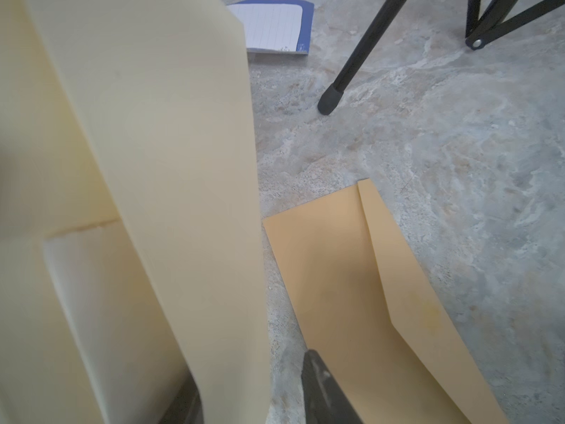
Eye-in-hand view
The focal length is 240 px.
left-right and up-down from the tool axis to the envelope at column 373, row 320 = Right: 9 cm, then down: 6 cm.
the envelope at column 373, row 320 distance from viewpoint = 19 cm.
